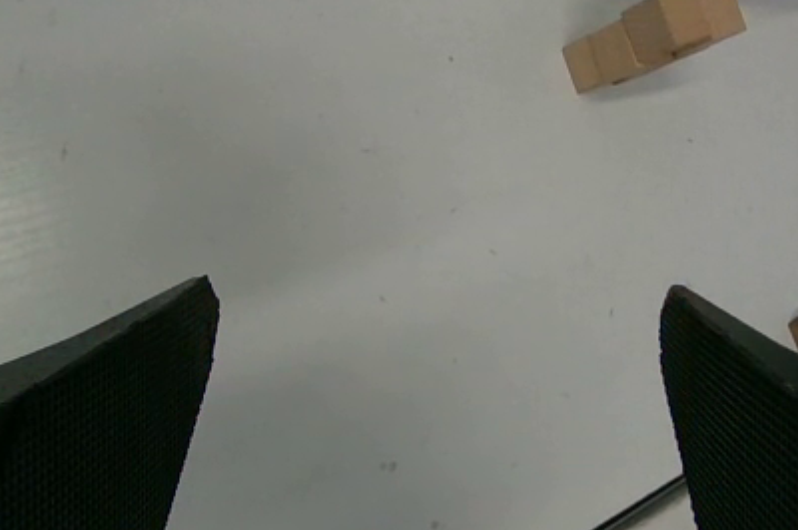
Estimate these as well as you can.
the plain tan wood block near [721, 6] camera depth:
17 in
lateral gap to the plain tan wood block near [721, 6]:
6 in to the right
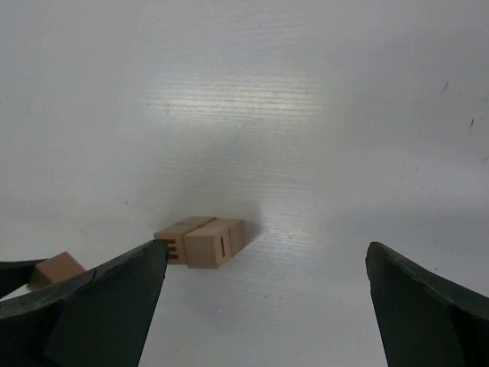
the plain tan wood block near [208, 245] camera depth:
12 in
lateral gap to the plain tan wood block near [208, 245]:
2 in to the left
